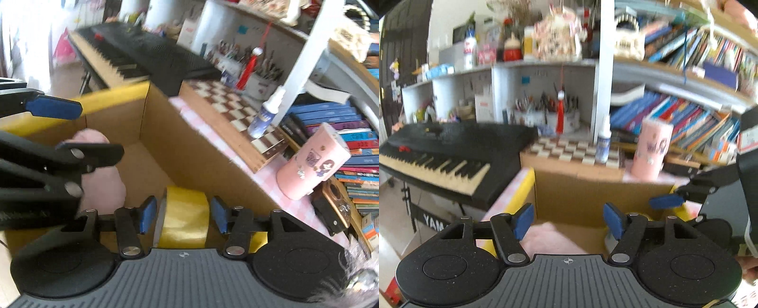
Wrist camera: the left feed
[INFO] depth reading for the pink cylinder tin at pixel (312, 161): 261 millimeters
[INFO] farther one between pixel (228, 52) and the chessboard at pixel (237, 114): pixel (228, 52)
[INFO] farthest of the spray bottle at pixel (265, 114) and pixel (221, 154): the spray bottle at pixel (265, 114)
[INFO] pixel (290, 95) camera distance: 352 millimeters
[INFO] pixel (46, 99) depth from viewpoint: 110 millimeters
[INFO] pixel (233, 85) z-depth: 553 millimeters
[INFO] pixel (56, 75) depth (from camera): 1663 millimeters
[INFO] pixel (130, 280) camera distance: 41 millimeters
